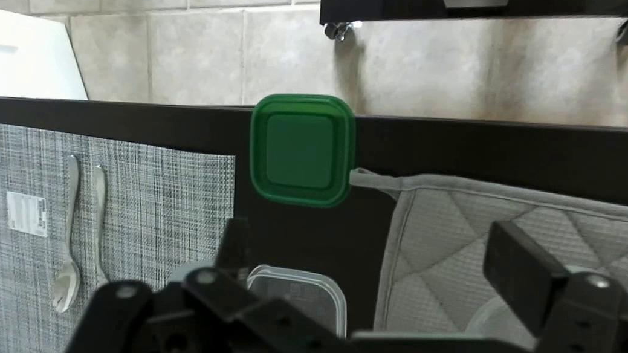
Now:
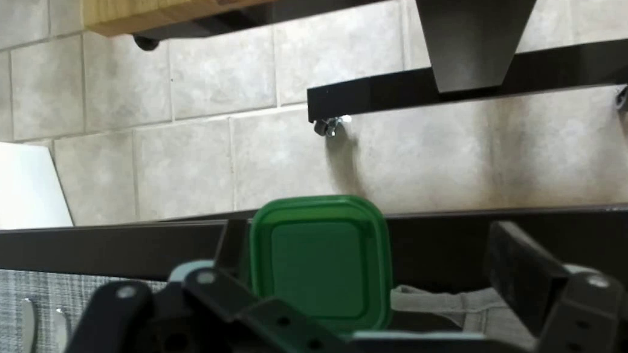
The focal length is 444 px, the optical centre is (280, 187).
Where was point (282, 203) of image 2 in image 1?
[279, 97]
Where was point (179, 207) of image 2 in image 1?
[190, 96]
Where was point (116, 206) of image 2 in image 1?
[130, 89]
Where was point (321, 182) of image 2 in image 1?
[326, 85]
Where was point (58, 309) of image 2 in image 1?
[98, 166]
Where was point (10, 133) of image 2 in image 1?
[26, 4]
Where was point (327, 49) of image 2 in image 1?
out of view
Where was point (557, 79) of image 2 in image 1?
[562, 6]
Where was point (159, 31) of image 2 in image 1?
out of view
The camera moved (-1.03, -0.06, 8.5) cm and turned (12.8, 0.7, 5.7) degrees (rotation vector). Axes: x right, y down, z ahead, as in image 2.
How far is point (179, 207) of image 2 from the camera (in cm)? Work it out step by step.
Match in image 1: (190, 96)
Lens distortion: small
Without the rotation = (190, 96) rotated by (-12.8, -0.7, -5.7) degrees = (182, 206)
Disparity in x = 182 - 179 = 3 px, too small to triangulate
Estimated depth ≈ 119.3 cm
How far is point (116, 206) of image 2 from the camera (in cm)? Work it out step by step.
Match in image 1: (130, 89)
Lens distortion: small
Without the rotation = (130, 89) rotated by (-12.8, -0.7, -5.7) degrees = (123, 205)
Disparity in x = 123 - 116 = 7 px, too small to triangulate
Estimated depth ≈ 127.7 cm
